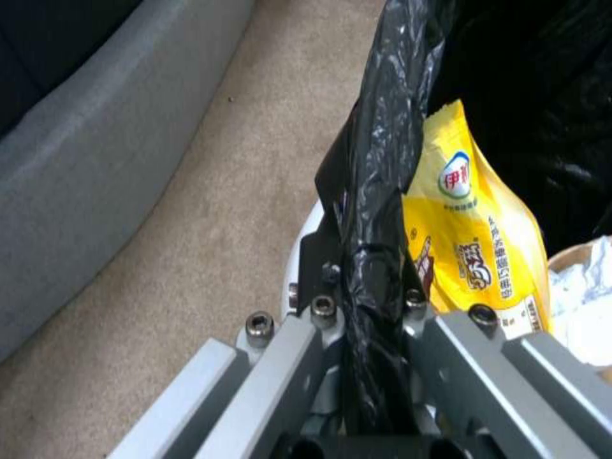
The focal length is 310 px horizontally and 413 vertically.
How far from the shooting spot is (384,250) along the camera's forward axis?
0.105 m

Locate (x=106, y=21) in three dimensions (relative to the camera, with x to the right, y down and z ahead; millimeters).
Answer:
(-221, -175, 342)

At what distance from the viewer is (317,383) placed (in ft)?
0.314

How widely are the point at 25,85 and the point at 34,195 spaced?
7.8 centimetres

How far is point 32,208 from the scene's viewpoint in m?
0.301

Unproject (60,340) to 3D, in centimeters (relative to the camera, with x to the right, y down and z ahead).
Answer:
(-31.7, 10.6, 40.0)

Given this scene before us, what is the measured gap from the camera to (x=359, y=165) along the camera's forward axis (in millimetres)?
112

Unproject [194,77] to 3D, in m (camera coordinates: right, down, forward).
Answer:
(-0.171, -0.179, 0.480)

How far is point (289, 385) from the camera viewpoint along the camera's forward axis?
0.079 meters

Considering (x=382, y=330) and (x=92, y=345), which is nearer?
(x=382, y=330)

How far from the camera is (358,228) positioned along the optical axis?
108mm

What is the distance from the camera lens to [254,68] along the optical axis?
2.034 feet

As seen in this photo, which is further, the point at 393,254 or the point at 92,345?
the point at 92,345

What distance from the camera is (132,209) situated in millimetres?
425

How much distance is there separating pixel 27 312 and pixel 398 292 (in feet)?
1.447

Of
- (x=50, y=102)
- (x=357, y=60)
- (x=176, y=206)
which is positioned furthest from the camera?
(x=357, y=60)

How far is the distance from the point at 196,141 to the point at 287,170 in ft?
0.535

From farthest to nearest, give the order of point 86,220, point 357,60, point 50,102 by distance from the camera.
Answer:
point 357,60, point 86,220, point 50,102

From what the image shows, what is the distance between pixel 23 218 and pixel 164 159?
0.183 meters

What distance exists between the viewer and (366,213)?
0.354 feet

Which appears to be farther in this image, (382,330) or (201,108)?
(201,108)

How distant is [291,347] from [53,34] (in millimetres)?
363

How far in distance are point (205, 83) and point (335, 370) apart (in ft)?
1.665
